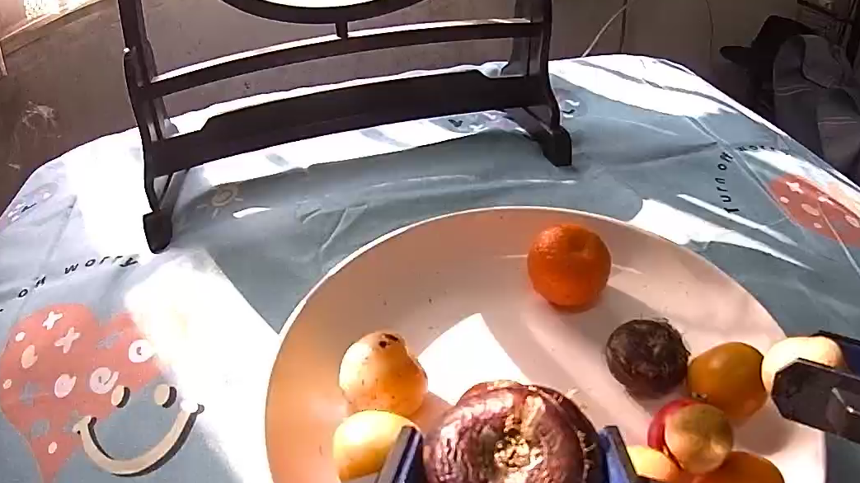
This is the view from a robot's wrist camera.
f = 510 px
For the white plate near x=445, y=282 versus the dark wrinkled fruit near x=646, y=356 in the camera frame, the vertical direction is up.
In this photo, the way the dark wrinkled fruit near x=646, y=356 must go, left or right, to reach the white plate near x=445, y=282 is left.
